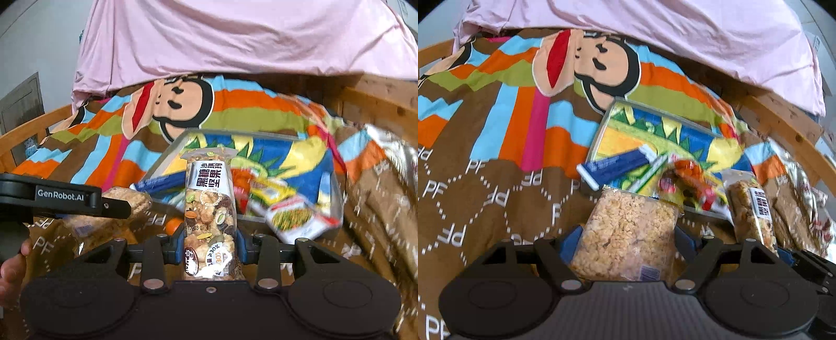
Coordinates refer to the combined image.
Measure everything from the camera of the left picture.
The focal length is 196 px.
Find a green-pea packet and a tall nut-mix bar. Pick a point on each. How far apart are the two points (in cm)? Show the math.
Green-pea packet: at (292, 217), depth ~ 24.0 cm
Tall nut-mix bar: at (209, 209), depth ~ 12.7 cm
Gap in the image plane ~ 11.3 cm
Depth gap = 24.0 - 12.7 = 11.3 cm
Total distance = sqrt(gap in the image plane**2 + depth gap**2) = sqrt(11.3**2 + 11.3**2) = 16.0 cm
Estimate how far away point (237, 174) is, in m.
0.318
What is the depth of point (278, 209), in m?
0.258
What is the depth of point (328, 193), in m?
0.299
